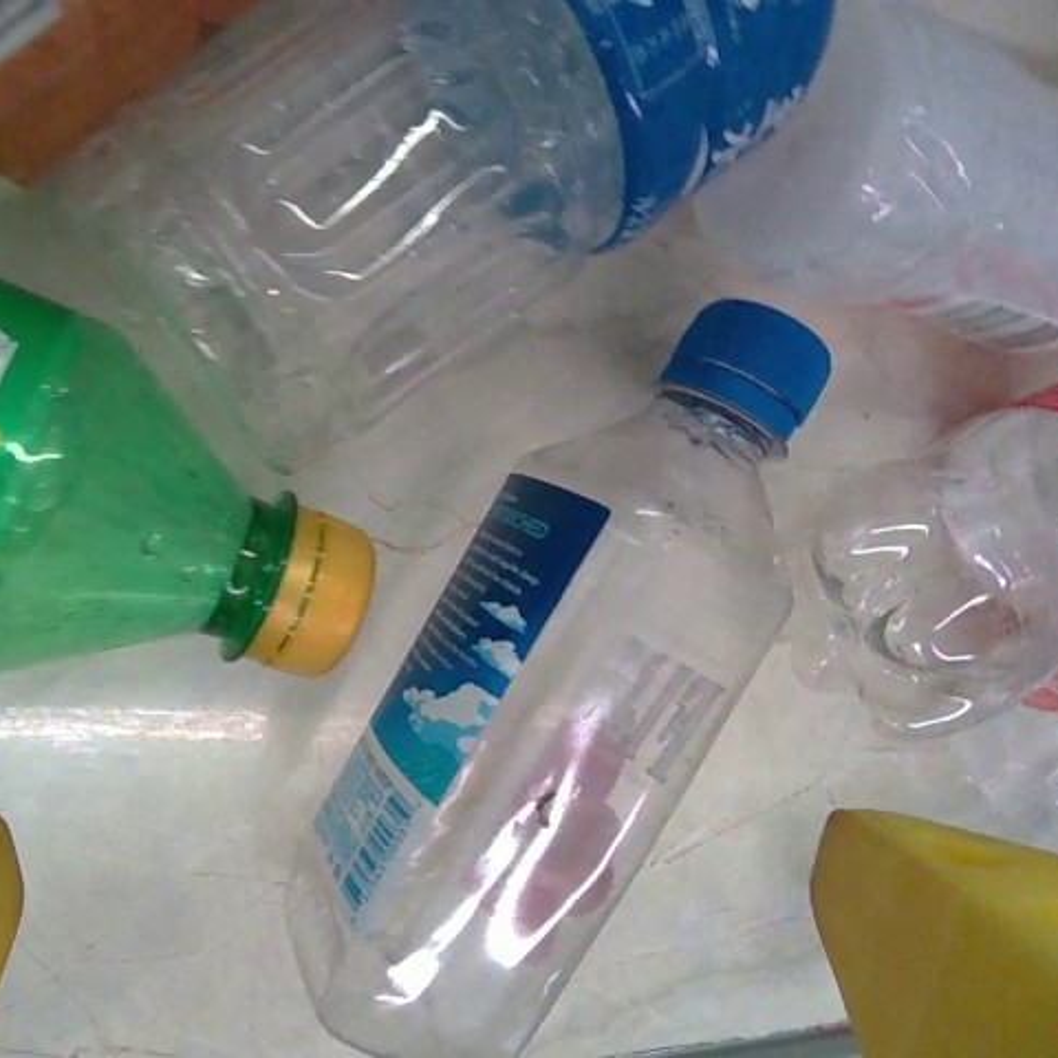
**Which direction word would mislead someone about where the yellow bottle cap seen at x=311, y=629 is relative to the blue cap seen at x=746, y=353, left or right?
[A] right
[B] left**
A

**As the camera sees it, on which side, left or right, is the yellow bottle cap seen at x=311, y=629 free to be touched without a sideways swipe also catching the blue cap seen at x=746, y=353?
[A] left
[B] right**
A

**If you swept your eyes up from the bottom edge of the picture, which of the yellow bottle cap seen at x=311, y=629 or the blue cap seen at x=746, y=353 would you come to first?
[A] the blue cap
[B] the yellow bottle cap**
B

